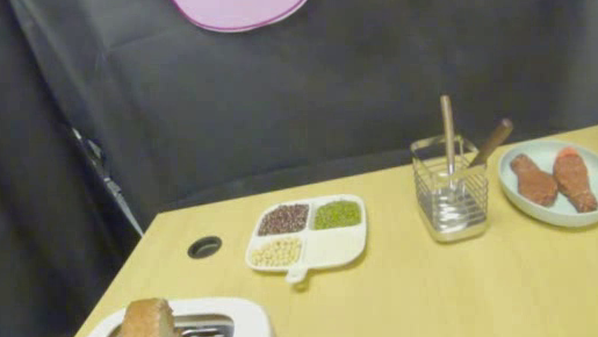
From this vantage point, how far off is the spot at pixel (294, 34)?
Looks like 0.698 meters.
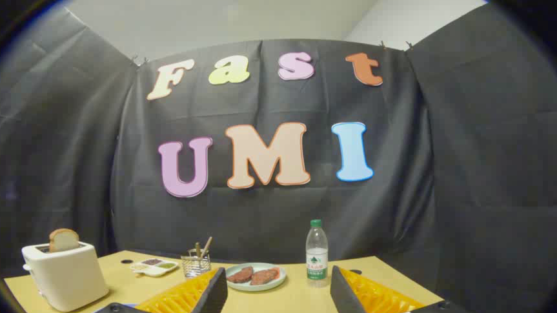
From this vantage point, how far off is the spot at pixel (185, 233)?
Looks like 0.891 meters.
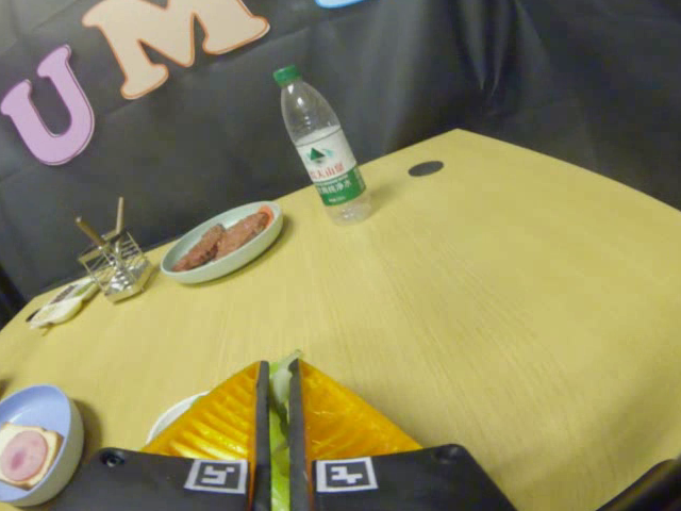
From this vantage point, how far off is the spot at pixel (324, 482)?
Looks like 0.064 meters.
